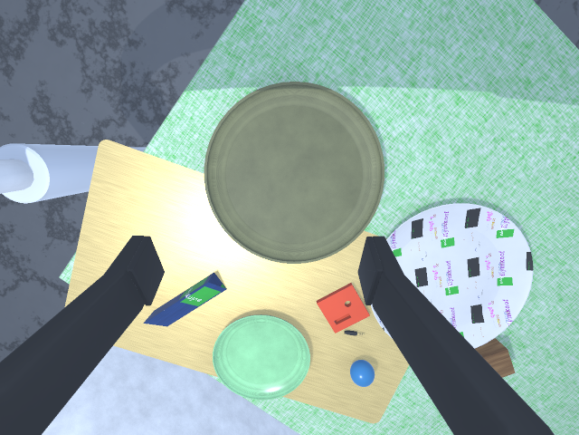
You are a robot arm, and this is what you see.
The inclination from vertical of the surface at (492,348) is 1°.
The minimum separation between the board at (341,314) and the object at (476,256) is 0.5in.
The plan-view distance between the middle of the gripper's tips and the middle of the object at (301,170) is 0.8in.
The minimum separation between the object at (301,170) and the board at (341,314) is 2.7in.
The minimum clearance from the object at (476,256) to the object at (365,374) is 2.4in.
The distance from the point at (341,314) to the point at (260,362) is 6.9in.
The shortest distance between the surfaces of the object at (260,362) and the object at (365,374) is 2.9in.
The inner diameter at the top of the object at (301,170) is 10.5in.
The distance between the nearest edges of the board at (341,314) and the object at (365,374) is 2.5in.
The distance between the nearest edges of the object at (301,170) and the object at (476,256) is 1.5in.
